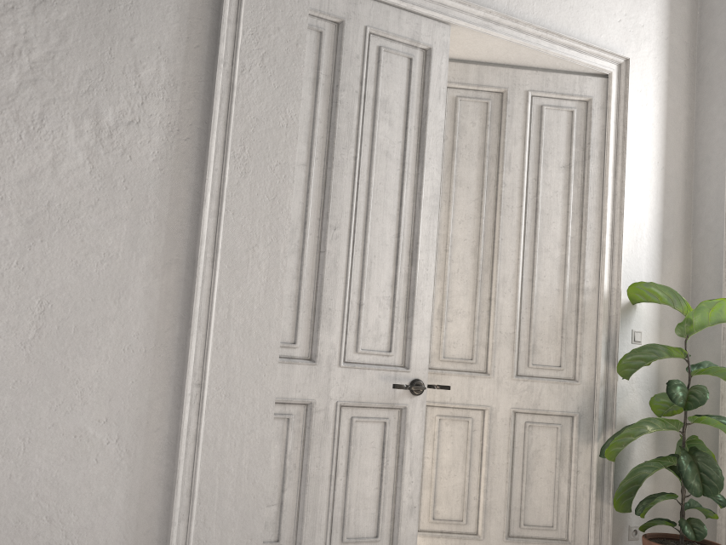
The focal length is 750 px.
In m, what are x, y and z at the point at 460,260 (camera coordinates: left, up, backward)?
(-0.54, 0.07, -4.16)

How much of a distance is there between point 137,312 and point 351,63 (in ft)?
5.02

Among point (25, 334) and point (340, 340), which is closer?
point (25, 334)

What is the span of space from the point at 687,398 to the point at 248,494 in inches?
85.4

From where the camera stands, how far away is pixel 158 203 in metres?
3.07

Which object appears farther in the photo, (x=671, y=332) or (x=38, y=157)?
(x=671, y=332)

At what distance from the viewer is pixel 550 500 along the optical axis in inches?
160

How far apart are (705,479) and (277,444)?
6.80 feet

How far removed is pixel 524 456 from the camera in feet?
13.3

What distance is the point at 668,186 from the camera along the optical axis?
4.49 metres

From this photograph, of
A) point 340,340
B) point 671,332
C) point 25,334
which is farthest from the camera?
point 671,332

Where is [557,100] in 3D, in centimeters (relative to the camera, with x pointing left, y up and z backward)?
(-111, 97, -432)

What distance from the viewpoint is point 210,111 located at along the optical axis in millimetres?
3185

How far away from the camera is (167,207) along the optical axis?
3.09m

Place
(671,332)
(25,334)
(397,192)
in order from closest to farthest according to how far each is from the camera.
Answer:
(25,334)
(397,192)
(671,332)

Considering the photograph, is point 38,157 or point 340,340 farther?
point 340,340

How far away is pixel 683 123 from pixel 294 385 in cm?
292

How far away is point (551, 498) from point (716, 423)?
0.92m

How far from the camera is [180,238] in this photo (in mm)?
3102

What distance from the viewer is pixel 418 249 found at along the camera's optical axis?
12.0 feet

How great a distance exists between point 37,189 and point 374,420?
1.75 m

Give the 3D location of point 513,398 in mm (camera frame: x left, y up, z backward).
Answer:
(-814, -683, -4083)

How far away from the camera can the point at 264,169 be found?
3297 millimetres
